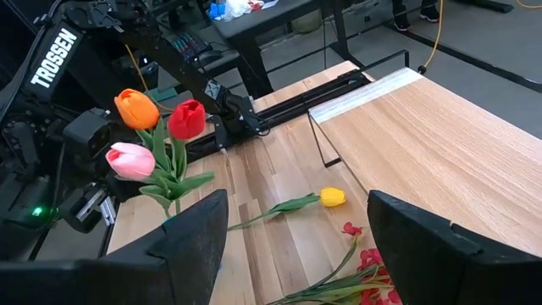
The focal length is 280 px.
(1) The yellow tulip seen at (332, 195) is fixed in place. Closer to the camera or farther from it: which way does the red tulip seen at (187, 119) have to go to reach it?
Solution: farther
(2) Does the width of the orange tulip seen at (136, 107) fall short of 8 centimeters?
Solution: yes
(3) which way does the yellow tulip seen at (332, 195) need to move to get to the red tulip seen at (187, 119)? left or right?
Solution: left
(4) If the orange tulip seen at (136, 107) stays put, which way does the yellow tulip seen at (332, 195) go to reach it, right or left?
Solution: left
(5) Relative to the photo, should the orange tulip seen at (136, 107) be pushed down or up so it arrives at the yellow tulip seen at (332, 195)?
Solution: down
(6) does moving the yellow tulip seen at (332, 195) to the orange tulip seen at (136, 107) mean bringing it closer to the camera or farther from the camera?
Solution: closer
